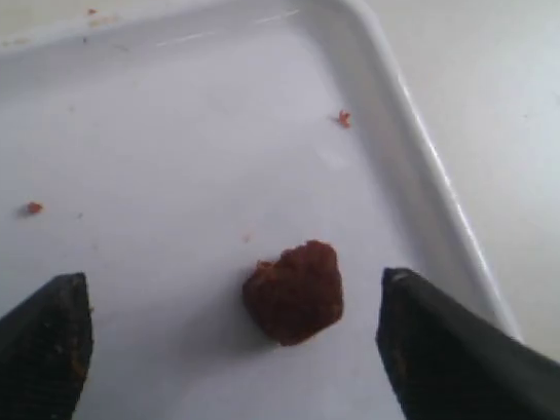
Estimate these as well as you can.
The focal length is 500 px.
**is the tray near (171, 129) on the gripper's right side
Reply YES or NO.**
NO.

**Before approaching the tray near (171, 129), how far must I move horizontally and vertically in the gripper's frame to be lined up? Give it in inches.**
left by 0.8 / up by 1.0

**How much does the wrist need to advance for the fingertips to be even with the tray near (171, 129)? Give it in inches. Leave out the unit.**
2.5

